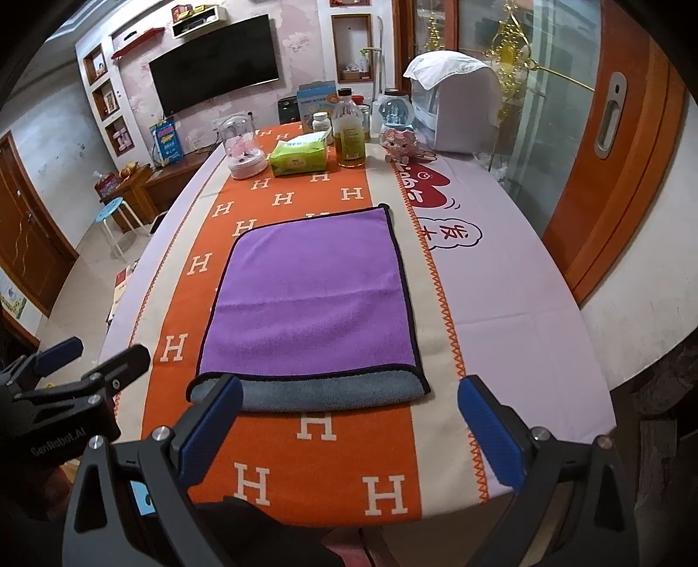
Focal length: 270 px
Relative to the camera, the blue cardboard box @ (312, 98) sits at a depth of 629 mm.
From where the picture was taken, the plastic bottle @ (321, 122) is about 641 mm away.
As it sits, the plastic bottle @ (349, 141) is 193 mm tall.
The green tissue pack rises 74 mm from the table.
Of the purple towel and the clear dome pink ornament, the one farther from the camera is the clear dome pink ornament.
